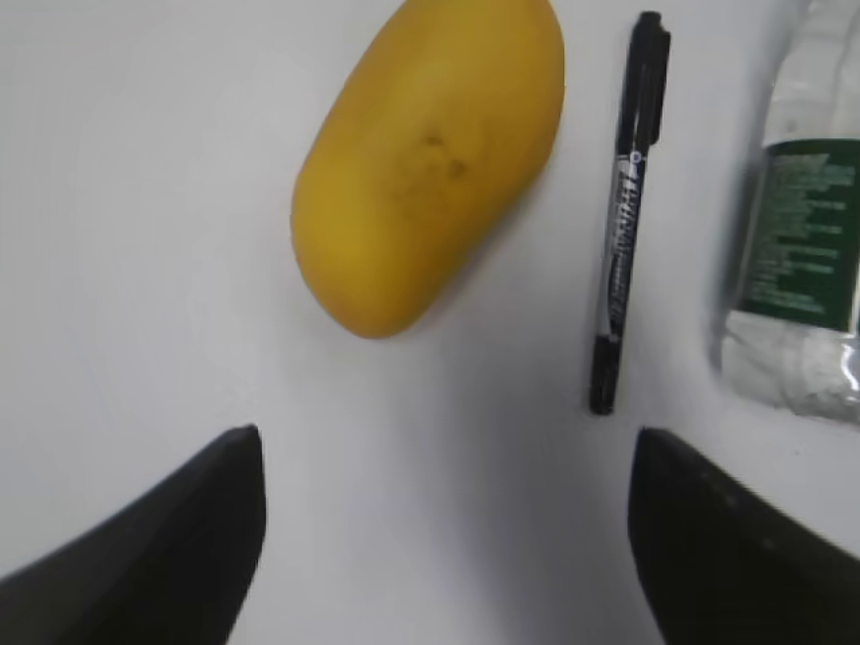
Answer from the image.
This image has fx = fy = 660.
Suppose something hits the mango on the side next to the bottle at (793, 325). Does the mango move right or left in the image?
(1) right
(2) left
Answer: 2
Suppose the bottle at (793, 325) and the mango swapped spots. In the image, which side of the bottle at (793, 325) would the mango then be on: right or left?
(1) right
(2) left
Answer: 1
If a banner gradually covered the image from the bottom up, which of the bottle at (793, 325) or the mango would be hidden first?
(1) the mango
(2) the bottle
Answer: 2
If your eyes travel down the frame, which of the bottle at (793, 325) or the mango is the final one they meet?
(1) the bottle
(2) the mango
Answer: 1
